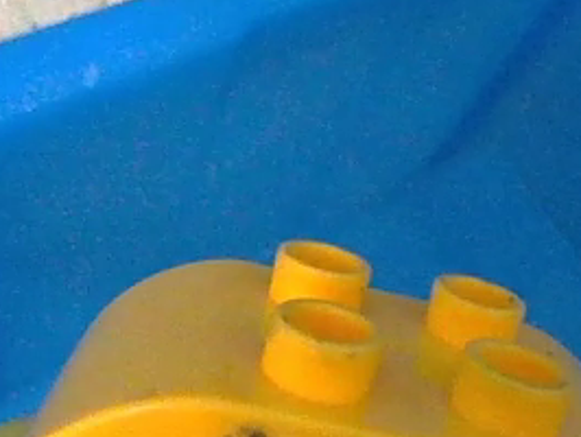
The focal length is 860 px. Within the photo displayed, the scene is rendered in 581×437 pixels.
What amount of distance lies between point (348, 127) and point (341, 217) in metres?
0.053

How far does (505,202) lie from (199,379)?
0.193 m

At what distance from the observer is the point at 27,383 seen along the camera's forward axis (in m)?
0.187

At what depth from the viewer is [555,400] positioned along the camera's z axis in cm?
6.7

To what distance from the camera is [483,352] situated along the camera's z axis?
2.86 inches

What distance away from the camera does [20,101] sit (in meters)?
0.104

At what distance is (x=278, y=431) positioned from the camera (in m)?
0.062

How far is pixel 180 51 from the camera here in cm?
11.4

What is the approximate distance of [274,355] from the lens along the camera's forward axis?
0.068m

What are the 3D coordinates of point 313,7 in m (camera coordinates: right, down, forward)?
(0.003, -0.031, 0.124)

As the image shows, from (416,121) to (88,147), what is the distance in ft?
0.329

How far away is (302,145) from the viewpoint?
0.170 meters

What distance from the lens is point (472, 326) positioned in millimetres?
82

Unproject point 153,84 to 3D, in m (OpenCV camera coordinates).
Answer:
(-0.018, -0.018, 0.115)

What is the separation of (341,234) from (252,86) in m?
0.098

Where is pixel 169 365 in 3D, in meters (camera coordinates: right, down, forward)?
(-0.009, 0.011, 0.068)

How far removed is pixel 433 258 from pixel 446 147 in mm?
31
